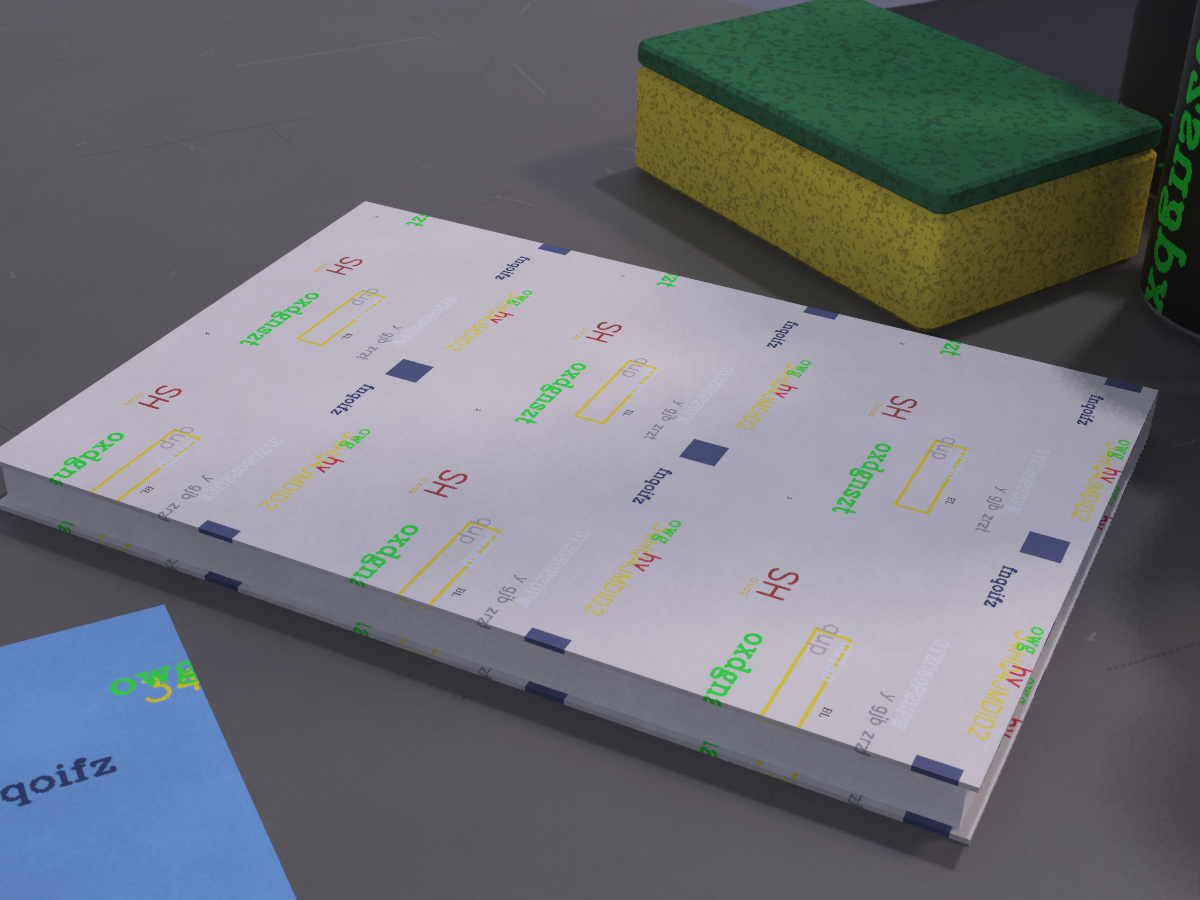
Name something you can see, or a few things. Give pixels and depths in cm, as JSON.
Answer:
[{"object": "book", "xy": [620, 496], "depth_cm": 30.9}]

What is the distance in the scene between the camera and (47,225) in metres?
0.424

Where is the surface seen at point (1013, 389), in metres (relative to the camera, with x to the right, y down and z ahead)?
(0.081, -0.012, 0.343)

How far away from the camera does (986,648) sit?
0.275m

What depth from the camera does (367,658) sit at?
0.288 metres

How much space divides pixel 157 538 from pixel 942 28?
3.013 m

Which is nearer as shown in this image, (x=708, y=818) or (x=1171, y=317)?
(x=708, y=818)

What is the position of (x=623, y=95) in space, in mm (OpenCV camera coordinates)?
(7, -102, 502)

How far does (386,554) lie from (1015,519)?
0.109 meters

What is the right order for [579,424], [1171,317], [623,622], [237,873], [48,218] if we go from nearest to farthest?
1. [237,873]
2. [623,622]
3. [579,424]
4. [1171,317]
5. [48,218]

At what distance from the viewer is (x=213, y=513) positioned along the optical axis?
303 millimetres

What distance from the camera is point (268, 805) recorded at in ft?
0.849

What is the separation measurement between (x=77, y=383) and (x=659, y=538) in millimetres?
137

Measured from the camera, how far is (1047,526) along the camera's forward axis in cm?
30.4

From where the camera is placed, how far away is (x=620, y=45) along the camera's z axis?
1.763ft

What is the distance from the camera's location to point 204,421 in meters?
0.328

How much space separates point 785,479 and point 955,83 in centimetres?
14.8

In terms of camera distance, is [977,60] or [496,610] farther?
[977,60]
